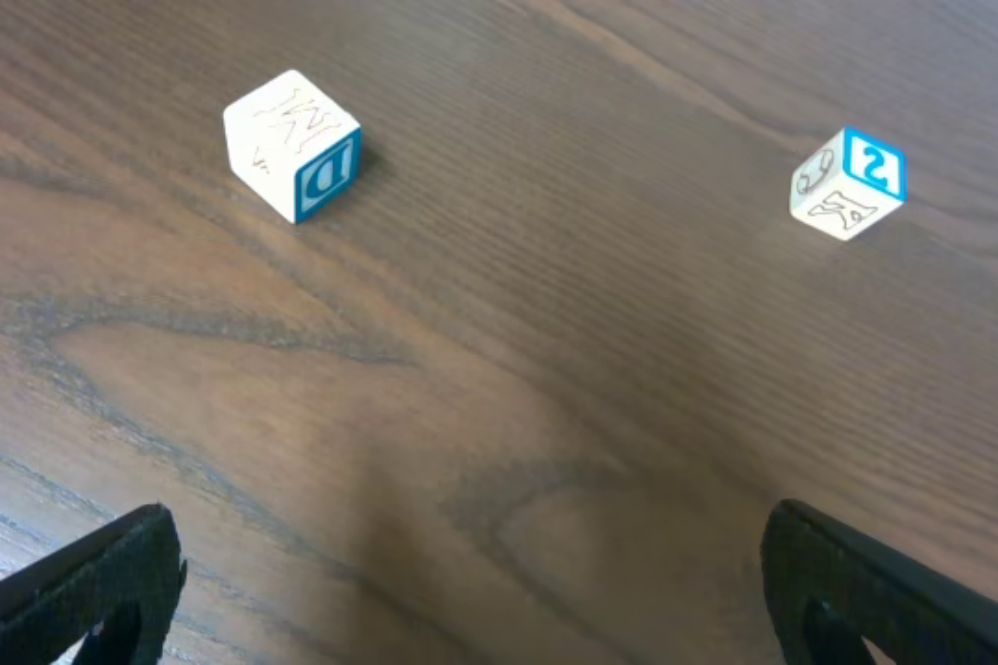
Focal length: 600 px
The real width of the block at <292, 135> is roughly 4 centimetres.
